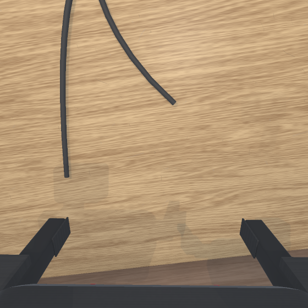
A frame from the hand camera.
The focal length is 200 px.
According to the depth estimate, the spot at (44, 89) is 247 mm from the camera.
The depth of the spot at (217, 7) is 221 mm.
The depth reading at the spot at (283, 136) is 268 mm.
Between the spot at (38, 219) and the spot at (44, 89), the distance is 195 mm.
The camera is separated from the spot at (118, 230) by 315 mm.
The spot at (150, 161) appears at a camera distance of 278 mm.
